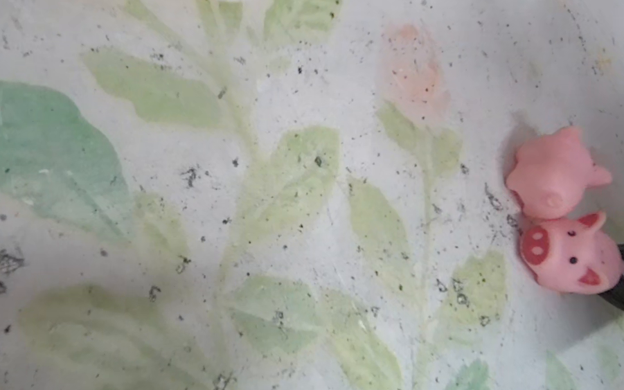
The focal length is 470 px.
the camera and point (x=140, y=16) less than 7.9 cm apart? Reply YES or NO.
NO.

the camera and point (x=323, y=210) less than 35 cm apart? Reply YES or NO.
YES.

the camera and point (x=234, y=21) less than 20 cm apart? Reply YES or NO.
YES.

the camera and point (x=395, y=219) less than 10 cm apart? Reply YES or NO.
NO.

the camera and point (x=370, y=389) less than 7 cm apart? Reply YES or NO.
NO.

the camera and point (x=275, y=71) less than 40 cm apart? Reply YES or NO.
YES.

